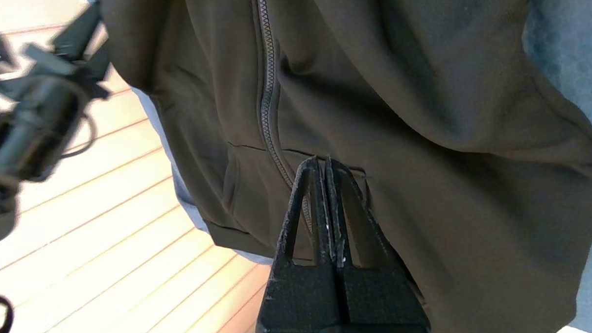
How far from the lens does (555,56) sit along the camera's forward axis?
17.9 cm

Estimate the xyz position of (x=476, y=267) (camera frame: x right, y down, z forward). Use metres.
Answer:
(0.138, 0.077, 0.239)

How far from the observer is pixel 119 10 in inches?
13.15

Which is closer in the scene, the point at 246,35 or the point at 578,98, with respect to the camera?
the point at 578,98

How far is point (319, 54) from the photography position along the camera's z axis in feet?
0.827

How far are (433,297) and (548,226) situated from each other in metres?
0.107

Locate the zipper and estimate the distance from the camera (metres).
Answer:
(269, 88), 0.289 metres

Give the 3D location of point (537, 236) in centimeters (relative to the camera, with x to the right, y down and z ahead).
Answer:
(16.0, 4.6, 20.5)

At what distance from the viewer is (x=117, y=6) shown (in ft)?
1.094

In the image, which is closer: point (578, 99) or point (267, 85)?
point (578, 99)

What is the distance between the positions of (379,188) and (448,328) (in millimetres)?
141

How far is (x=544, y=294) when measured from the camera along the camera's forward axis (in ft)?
0.713

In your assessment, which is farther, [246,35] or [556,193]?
[246,35]

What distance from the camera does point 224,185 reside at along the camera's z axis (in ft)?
1.392

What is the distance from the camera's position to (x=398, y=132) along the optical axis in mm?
234

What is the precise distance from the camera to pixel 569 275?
0.659ft

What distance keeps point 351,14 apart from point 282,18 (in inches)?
2.70

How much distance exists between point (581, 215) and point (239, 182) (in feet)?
1.061

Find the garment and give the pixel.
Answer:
[447,137]
